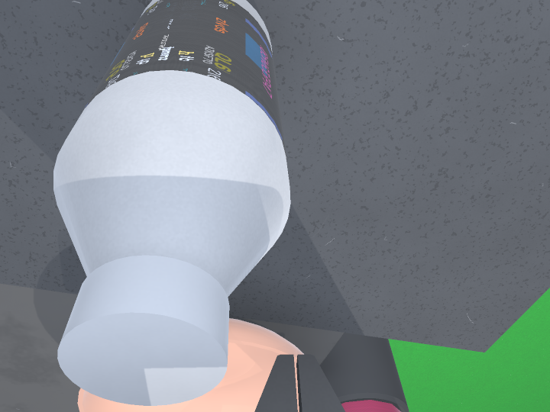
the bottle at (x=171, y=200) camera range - 9.1 centimeters
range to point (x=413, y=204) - 26.3 centimeters
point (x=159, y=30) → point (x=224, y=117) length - 5.4 centimeters
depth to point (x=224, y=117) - 10.2 centimeters
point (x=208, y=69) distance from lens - 11.6 centimeters
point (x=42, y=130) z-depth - 22.0 centimeters
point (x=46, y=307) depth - 30.5 centimeters
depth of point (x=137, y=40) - 13.6 centimeters
